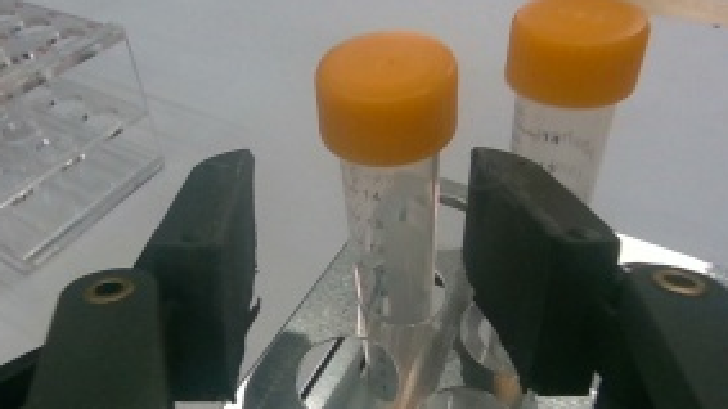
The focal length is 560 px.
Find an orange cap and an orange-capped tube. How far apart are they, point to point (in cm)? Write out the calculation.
Orange cap: at (387, 73), depth ≈ 7.9 cm
Orange-capped tube: at (580, 32), depth ≈ 8.6 cm
Gap across the image ≈ 3.2 cm
Depth gap = 8.6 − 7.9 = 0.7 cm
Total distance = √(gap across the image² + depth gap²) = √(3.2² + 0.7²) = 3.3 cm
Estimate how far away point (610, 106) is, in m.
0.091
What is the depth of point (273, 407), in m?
0.103
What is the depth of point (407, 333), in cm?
11.0
